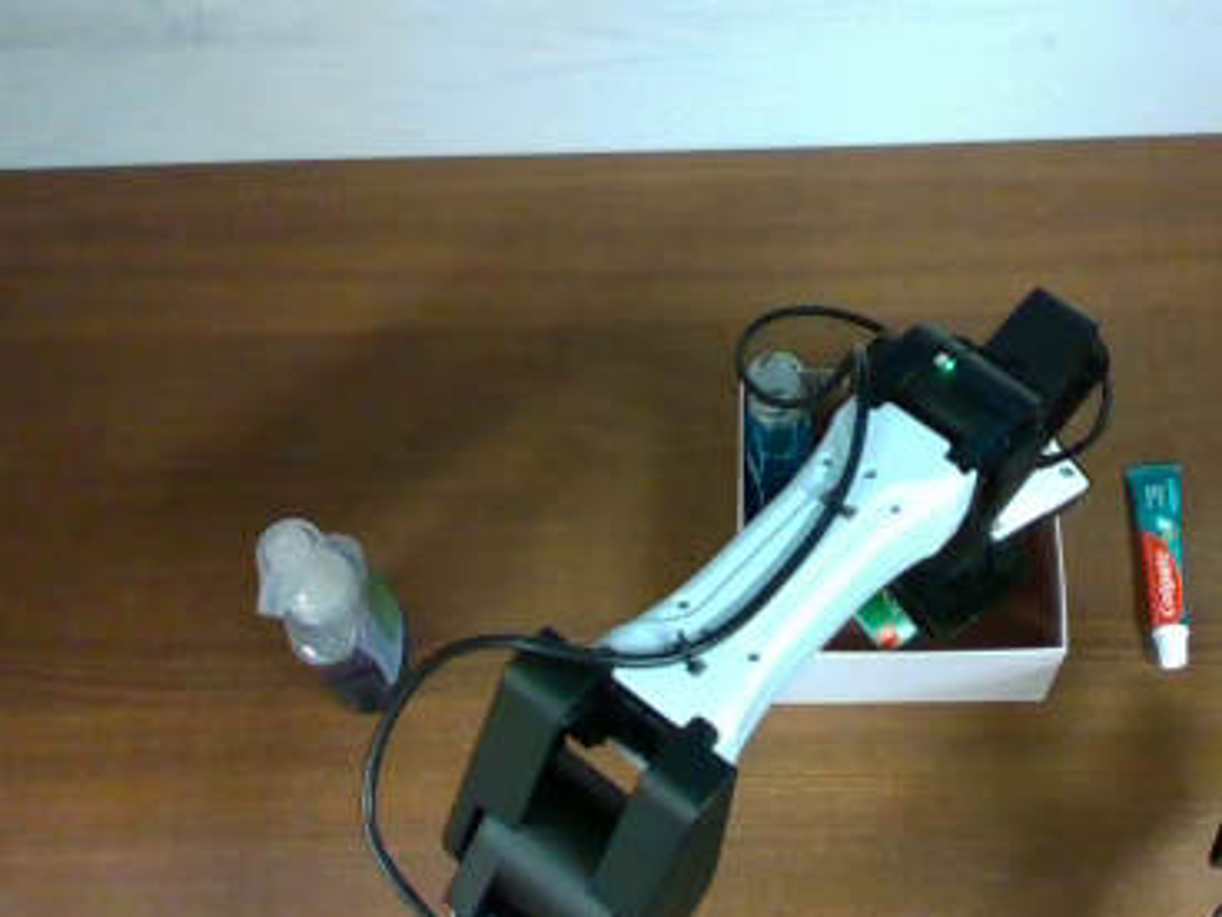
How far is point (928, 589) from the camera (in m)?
0.807
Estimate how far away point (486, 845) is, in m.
0.574
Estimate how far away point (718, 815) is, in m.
0.533
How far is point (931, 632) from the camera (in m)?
0.821
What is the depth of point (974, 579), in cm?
80.8
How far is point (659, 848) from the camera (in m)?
0.529
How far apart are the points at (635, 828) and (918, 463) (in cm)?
18.9
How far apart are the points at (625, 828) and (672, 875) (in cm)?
2.3
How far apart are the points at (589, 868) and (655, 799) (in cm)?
5.8
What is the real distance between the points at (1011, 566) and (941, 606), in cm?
4.4
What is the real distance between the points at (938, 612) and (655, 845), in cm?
31.1
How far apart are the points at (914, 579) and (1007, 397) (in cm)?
18.6
